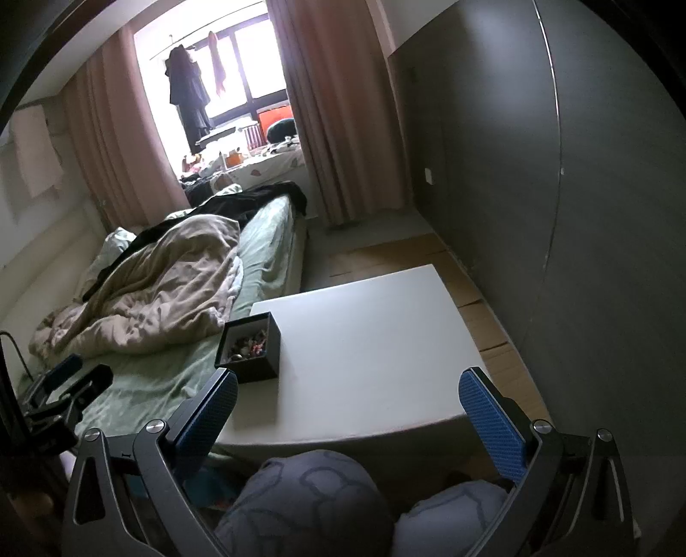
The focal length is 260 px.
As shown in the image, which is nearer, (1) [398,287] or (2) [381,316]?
(2) [381,316]

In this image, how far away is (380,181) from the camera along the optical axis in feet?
5.598

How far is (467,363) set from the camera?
14.33 inches

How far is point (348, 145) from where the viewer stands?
1.529 meters

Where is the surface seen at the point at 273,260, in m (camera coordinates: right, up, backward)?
(-0.260, 0.123, -0.912)

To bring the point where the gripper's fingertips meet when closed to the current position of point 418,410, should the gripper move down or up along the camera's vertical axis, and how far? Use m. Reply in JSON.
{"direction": "down", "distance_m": 0.122}

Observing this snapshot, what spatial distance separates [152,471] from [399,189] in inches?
75.21

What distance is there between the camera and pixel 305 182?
1.752 m

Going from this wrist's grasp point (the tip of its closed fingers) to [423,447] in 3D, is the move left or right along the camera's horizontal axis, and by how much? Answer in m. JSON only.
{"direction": "right", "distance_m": 0.111}

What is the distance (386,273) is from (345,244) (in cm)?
44.6

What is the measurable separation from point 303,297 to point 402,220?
4.547 ft

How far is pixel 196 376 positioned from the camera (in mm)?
468

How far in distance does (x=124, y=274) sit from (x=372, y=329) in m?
0.948

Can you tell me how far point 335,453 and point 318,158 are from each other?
166.9 centimetres

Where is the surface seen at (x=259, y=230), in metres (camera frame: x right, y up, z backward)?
(-0.366, 0.271, -1.045)

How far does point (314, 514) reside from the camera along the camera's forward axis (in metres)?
0.173

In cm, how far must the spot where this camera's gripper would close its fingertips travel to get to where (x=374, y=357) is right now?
30.7

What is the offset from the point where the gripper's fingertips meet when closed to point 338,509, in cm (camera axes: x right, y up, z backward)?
(-0.8, -15.8, -5.2)

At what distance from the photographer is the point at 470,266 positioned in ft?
3.688

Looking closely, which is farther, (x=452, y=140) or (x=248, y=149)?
(x=248, y=149)

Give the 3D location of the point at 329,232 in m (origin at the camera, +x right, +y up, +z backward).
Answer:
(-0.122, 0.446, -1.864)

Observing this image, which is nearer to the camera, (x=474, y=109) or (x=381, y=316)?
(x=381, y=316)

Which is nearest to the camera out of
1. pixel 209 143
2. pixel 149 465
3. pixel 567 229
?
pixel 149 465

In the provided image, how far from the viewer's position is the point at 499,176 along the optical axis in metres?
0.682

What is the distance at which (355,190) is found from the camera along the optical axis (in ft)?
5.687

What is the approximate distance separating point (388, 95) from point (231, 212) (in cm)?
120.6

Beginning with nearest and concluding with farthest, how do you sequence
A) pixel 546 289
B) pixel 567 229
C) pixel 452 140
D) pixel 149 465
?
pixel 149 465 → pixel 567 229 → pixel 546 289 → pixel 452 140
